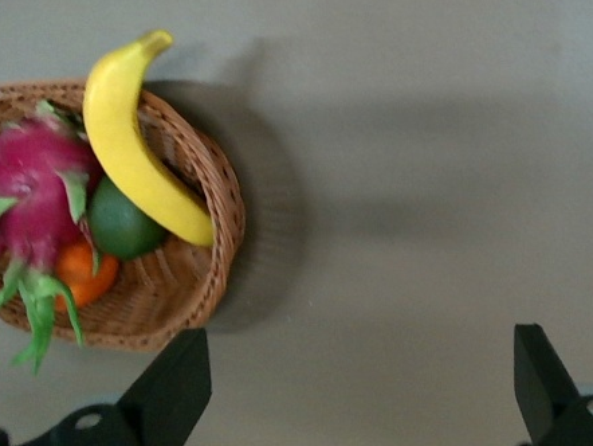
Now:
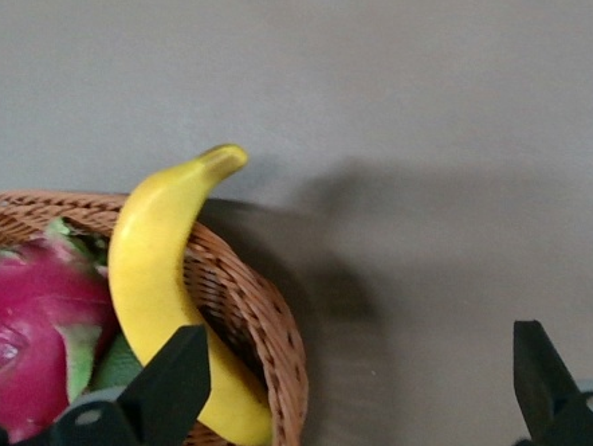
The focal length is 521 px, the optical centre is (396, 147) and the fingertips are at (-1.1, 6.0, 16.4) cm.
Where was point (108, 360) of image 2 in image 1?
[96, 194]
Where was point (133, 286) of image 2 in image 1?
[102, 133]
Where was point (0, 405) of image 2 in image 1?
[25, 224]
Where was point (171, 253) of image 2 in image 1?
[126, 109]
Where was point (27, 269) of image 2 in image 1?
[27, 135]
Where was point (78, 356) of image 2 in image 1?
[74, 191]
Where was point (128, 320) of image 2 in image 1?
[103, 158]
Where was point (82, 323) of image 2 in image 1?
[74, 170]
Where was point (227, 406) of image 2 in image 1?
[182, 213]
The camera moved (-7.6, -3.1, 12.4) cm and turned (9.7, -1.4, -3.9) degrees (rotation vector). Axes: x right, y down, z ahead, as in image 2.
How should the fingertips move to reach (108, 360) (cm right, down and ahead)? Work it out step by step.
Same point in image 1: (96, 194)
Lens distortion: small
Without the rotation = (96, 194) rotated by (-9.7, 1.4, 3.9) degrees = (99, 263)
Disparity in y = 263 − 360 = -97 px
Pixels from centre = 263 − 147 = 116 px
Depth = (focal length × move down − pixels from centre × move ahead) ÷ disparity = (521 × (-3.1) − 116 × 12.4) ÷ (-97) = (-1615.1 − 1438.4) ÷ (-97) = -3053.5 ÷ (-97) = 31.5 cm
Right of the camera ≈ -17.7 cm
Down from the camera ≈ 13.1 cm
Offset = (right, down, depth) − fingertips = (-17.7, 13.1, 31.5) − (-1.1, 6.0, 16.4) = (-16.6, 7.1, 15.1) cm
Would closing now pinch that exact spot? no
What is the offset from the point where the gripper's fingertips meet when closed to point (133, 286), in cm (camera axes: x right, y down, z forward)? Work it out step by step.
Same point in image 1: (102, 133)
Lens distortion: small
Without the rotation = (102, 133) rotated by (-9.7, 1.4, 3.9) degrees = (115, 202)
Disparity in y = 202 − 286 = -84 px
Pixels from centre = 202 − 147 = 55 px
Depth = (focal length × move down − pixels from centre × move ahead) ÷ disparity = (521 × (-3.1) − 55 × 12.4) ÷ (-84) = (-1615.1 − 682) ÷ (-84) = -2297.1 ÷ (-84) = 27.3 cm
Right of the camera ≈ -13.9 cm
Down from the camera ≈ 7.4 cm
Offset = (right, down, depth) − fingertips = (-13.9, 7.4, 27.3) − (-1.1, 6.0, 16.4) = (-12.8, 1.4, 10.9) cm
Would closing now pinch that exact spot? no
